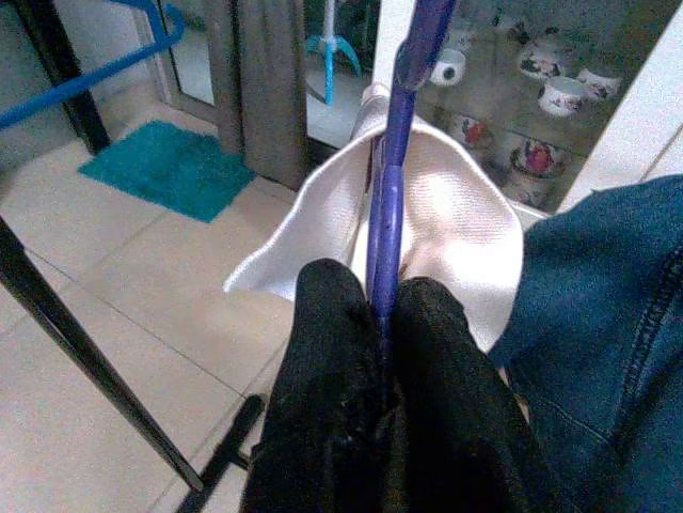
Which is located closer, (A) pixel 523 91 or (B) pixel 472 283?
(B) pixel 472 283

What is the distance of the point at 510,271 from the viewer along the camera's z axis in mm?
113

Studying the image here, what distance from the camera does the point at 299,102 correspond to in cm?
106.7

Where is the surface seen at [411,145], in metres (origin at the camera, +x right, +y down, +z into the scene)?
(0.018, -0.026, 0.107)

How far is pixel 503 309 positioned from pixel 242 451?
0.823 meters

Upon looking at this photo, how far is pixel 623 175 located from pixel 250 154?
2.981ft

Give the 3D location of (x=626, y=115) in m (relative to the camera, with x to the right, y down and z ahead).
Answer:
(0.318, -0.149, 0.468)

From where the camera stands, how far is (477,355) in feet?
0.222

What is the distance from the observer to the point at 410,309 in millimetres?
82

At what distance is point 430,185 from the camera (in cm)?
11.3

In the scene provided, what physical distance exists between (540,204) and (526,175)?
0.180ft

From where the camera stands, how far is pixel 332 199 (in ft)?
0.401

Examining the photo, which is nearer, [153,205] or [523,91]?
[523,91]

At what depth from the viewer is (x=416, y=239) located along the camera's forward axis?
12.6 centimetres

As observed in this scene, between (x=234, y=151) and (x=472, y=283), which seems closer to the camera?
(x=472, y=283)

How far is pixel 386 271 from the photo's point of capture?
0.089m

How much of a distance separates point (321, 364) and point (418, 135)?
64mm

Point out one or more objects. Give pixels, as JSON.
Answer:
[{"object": "purple hanger", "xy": [388, 182]}]
